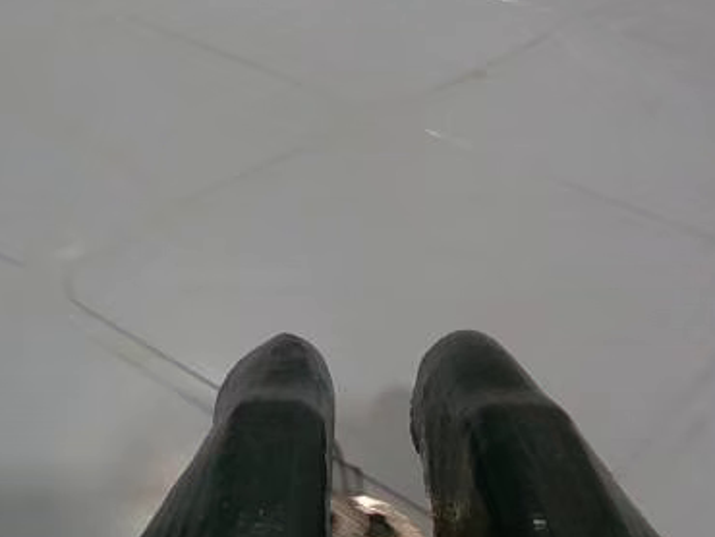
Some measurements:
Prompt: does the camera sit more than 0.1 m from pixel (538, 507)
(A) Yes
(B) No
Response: (B) No

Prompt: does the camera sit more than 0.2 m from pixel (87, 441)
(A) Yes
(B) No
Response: (B) No

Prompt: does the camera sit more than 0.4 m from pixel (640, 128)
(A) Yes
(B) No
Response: (B) No

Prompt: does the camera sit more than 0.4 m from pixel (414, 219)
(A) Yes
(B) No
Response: (B) No

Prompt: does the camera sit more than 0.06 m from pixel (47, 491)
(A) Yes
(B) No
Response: (A) Yes

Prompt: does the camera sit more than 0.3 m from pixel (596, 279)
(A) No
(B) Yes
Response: (A) No

